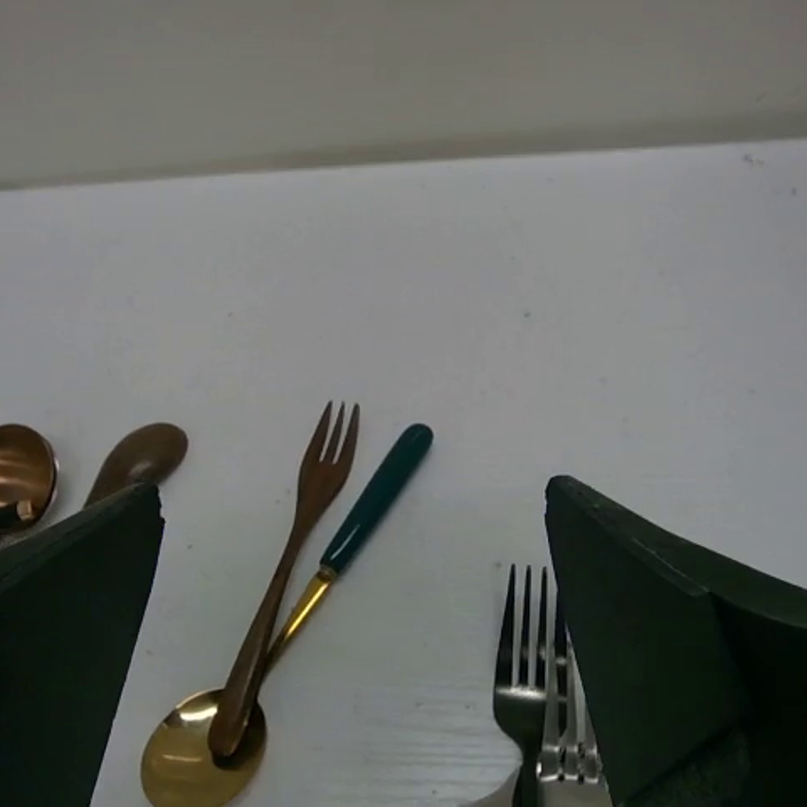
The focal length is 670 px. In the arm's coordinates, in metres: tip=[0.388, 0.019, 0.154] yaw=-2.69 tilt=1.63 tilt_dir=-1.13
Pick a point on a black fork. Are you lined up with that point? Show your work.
Black fork: pixel (523, 675)
Spot straight below the gripper: (408, 699)
Gap right in the image ≈ 0.042 m
Gap up in the image ≈ 0.005 m
Image right, in the arm's axes = (cos(yaw), sin(yaw)) = (cos(-2.69), sin(-2.69)) = (-0.900, -0.436)
Image up, in the arm's axes = (-sin(yaw), cos(yaw)) = (0.436, -0.900)
Move = gap right · image right + gap up · image up = 0.042 · (-0.900, -0.436) + 0.005 · (0.436, -0.900) = (-0.036, -0.023) m
Goal = tip + move = (0.388, 0.019) + (-0.036, -0.023) = (0.352, -0.004) m
Distance to move = √((-0.036)² + (-0.023)²) = 0.043 m
Lined up (within 0.02 m)? 0.043 ≥ 0.02, so no
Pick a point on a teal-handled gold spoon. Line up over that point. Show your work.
Teal-handled gold spoon: pixel (374, 495)
Spot straight below the gripper: (408, 699)
Gap right in the image ≈ -0.011 m
Gap up in the image ≈ 0.084 m
Image right, in the arm's axes = (cos(yaw), sin(yaw)) = (cos(-2.69), sin(-2.69)) = (-0.900, -0.436)
Image up, in the arm's axes = (-sin(yaw), cos(yaw)) = (0.436, -0.900)
Move = gap right · image right + gap up · image up = -0.011 · (-0.900, -0.436) + 0.084 · (0.436, -0.900) = (0.047, -0.071) m
Goal = tip + move = (0.388, 0.019) + (0.047, -0.071) = (0.435, -0.052) m
Distance to move = √(0.047² + (-0.071)²) = 0.085 m
Lined up before the move (within 0.02 m)? 0.085 ≥ 0.02, so no
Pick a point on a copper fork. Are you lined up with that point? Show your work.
Copper fork: pixel (291, 564)
Spot straight below the gripper: (408, 699)
Gap right in the image ≈ -0.046 m
Gap up in the image ≈ 0.056 m
Image right, in the arm's axes = (cos(yaw), sin(yaw)) = (cos(-2.69), sin(-2.69)) = (-0.900, -0.436)
Image up, in the arm's axes = (-sin(yaw), cos(yaw)) = (0.436, -0.900)
Move = gap right · image right + gap up · image up = -0.046 · (-0.900, -0.436) + 0.056 · (0.436, -0.900) = (0.066, -0.030) m
Goal = tip + move = (0.388, 0.019) + (0.066, -0.030) = (0.454, -0.011) m
Distance to move = √(0.066² + (-0.030)²) = 0.072 m
Lined up (within 0.02 m)? 0.072 ≥ 0.02, so no
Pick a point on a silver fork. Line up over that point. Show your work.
Silver fork: pixel (567, 747)
Spot straight below the gripper: (408, 699)
Gap right in the image ≈ 0.053 m
Gap up in the image ≈ -0.020 m
Image right, in the arm's axes = (cos(yaw), sin(yaw)) = (cos(-2.69), sin(-2.69)) = (-0.900, -0.436)
Image up, in the arm's axes = (-sin(yaw), cos(yaw)) = (0.436, -0.900)
Move = gap right · image right + gap up · image up = 0.053 · (-0.900, -0.436) + (-0.020) · (0.436, -0.900) = (-0.056, -0.005) m
Goal = tip + move = (0.388, 0.019) + (-0.056, -0.005) = (0.332, 0.014) m
Distance to move = √((-0.056)² + (-0.005)²) = 0.056 m
Lined up before the move (within 0.02 m)? 0.056 ≥ 0.02, so no
